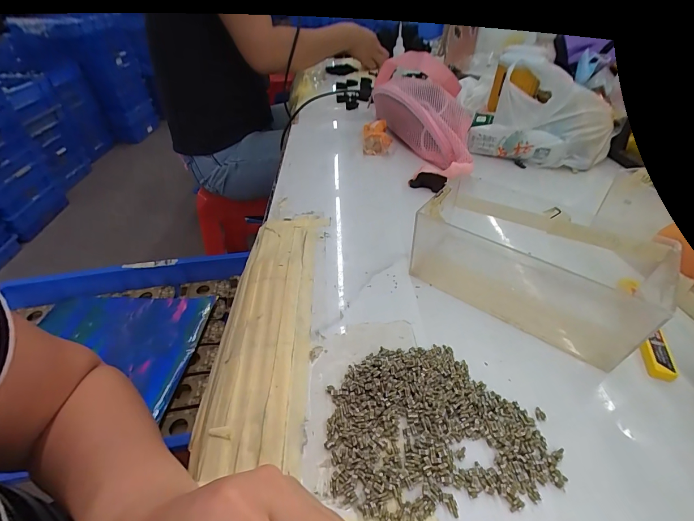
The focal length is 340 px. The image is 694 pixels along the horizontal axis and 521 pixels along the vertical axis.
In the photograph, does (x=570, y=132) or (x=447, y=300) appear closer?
(x=447, y=300)

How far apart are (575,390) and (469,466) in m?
0.102

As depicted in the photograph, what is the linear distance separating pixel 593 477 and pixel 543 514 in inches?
1.65

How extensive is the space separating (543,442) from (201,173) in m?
0.919

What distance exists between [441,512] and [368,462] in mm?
46

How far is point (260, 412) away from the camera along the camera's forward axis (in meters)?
0.223

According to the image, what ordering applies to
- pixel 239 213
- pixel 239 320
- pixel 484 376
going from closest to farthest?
pixel 484 376 < pixel 239 320 < pixel 239 213

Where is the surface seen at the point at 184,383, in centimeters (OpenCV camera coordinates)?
(-25.8, 19.5, 53.5)

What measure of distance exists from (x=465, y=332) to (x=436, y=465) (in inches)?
4.27

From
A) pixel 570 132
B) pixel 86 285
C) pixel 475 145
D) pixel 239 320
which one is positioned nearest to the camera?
pixel 239 320

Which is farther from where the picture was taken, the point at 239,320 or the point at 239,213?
the point at 239,213

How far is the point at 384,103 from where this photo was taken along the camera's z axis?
1.880 feet

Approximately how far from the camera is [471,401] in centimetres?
22.8

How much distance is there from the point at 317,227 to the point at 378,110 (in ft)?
1.100

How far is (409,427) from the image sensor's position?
8.60 inches

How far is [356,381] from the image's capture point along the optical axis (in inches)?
9.44

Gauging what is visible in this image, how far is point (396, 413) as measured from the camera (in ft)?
0.739

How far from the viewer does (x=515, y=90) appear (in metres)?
0.464

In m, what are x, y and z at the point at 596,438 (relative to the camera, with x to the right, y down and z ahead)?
(0.161, 0.115, 0.217)

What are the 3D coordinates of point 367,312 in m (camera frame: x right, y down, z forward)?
(0.018, 0.045, 0.295)

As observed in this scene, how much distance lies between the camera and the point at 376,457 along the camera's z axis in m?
0.206

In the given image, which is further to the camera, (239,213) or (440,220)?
(239,213)

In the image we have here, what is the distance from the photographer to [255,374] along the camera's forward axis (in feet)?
0.800
